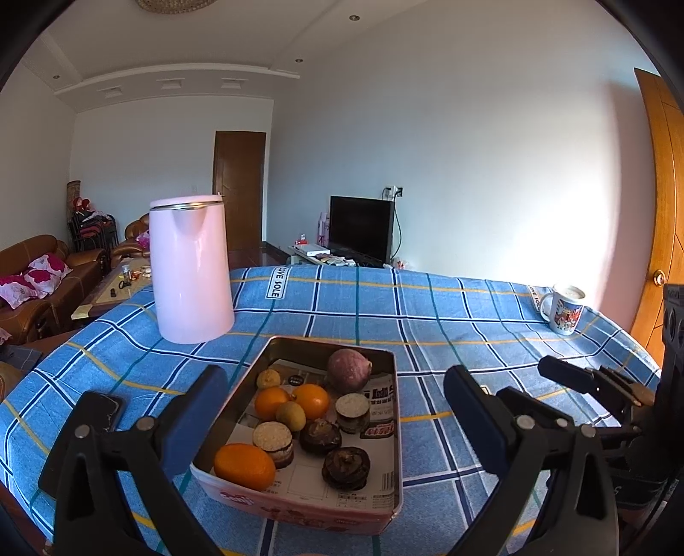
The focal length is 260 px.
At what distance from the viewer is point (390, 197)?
1.805 meters

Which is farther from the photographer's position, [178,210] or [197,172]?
[197,172]

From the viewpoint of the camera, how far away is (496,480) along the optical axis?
158mm

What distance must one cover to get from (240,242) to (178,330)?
168.19 inches

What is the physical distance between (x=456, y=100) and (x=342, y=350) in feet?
5.666

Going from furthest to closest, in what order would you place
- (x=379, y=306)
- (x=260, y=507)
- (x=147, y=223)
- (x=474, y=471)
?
(x=147, y=223)
(x=379, y=306)
(x=474, y=471)
(x=260, y=507)

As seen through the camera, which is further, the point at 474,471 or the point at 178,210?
the point at 178,210

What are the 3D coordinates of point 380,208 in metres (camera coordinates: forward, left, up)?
(1.729, -0.315, 0.588)

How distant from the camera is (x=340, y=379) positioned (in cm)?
26.6

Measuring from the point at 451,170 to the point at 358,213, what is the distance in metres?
0.798

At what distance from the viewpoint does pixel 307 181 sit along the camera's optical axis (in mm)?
2944

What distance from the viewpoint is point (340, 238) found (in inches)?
86.69

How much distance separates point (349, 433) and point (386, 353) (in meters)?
0.104

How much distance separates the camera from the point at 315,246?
2.504m

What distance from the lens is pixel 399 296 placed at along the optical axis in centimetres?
50.4

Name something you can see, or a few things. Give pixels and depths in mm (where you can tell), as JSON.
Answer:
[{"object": "pink rectangular tin", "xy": [299, 512], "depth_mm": 124}, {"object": "dark phone", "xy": [103, 411]}, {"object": "purple round fruit", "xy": [348, 369], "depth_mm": 266}, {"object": "printed mug", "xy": [564, 308]}, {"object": "tall pink kettle", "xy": [189, 270], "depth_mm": 326}]

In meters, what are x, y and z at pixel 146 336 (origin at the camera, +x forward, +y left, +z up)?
(0.339, 0.303, -0.071)

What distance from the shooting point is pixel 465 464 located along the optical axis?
0.184m
